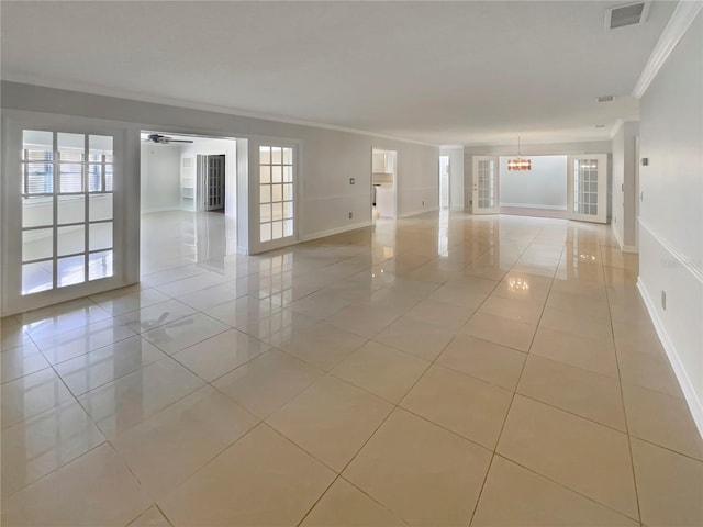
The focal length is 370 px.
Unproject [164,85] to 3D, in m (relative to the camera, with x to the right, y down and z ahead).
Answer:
(-2.02, -1.92, 3.98)

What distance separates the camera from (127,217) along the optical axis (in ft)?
14.6

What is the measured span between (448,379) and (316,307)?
5.47 ft

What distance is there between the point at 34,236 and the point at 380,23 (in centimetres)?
392

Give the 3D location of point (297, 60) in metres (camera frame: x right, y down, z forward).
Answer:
(-0.48, -1.79, 3.27)

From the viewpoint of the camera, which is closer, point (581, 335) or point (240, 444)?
point (240, 444)

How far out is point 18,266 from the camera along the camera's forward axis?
366 cm

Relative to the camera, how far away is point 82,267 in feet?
13.7

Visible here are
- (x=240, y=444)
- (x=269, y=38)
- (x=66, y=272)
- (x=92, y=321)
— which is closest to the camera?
(x=240, y=444)

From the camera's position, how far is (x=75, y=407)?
6.89ft

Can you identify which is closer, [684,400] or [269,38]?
[684,400]

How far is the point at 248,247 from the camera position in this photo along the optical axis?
6.15 m

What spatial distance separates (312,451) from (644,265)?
4093 mm

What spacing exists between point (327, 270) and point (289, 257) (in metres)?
1.08

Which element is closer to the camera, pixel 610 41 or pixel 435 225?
pixel 610 41

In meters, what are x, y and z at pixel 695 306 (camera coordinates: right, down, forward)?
(1.97, 0.25, 2.12)

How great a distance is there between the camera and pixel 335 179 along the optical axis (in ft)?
25.6

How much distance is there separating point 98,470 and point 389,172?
32.3ft

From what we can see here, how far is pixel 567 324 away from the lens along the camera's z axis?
323cm

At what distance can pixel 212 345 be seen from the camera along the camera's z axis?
2.89 metres

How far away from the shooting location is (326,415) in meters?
2.03

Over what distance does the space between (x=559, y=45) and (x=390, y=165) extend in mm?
7588

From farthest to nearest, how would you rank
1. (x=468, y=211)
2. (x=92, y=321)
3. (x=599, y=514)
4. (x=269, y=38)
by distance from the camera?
(x=468, y=211), (x=92, y=321), (x=269, y=38), (x=599, y=514)
